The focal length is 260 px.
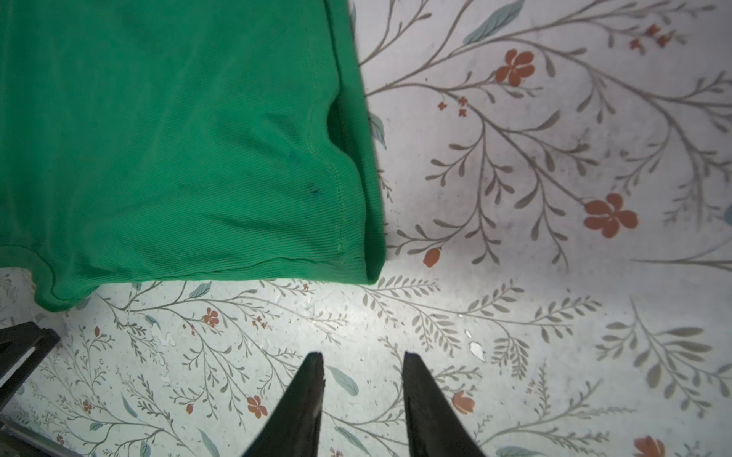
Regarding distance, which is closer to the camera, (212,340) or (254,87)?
(254,87)

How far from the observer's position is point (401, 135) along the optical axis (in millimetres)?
140

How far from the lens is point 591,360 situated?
0.402ft

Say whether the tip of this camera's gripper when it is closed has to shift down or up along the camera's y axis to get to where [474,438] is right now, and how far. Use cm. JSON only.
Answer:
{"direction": "down", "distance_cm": 6.5}

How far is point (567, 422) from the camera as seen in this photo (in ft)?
0.423

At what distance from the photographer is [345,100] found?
145 millimetres

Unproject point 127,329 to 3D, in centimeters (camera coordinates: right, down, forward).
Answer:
(-22.4, 9.5, 24.2)

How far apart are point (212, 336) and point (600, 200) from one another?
10.35 inches

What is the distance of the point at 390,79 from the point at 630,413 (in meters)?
0.193

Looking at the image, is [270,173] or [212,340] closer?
[270,173]

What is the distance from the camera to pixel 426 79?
0.435 ft

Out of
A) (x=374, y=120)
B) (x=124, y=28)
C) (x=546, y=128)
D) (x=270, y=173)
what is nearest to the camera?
(x=546, y=128)

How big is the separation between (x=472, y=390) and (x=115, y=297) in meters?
0.313

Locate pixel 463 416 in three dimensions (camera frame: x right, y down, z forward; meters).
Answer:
(0.057, 0.104, 0.146)

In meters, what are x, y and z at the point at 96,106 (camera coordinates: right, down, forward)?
(-0.225, -0.091, 0.214)

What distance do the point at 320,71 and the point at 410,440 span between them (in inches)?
6.56

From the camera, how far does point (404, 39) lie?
0.134 meters

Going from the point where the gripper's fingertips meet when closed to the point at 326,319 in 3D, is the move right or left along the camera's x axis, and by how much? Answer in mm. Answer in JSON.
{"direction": "left", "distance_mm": 24}

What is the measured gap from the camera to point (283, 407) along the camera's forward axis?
0.222 ft

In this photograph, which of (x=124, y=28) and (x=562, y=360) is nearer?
(x=562, y=360)

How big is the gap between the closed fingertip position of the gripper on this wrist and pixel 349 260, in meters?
0.062

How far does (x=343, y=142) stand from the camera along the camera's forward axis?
0.148 m

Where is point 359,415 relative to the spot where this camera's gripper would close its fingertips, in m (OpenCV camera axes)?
(-0.002, 0.069, 0.075)

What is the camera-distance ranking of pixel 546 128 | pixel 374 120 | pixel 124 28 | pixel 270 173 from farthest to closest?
pixel 124 28, pixel 270 173, pixel 374 120, pixel 546 128

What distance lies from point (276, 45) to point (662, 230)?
213 millimetres

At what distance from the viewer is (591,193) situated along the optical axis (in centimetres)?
11.5

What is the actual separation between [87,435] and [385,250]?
1.351 ft
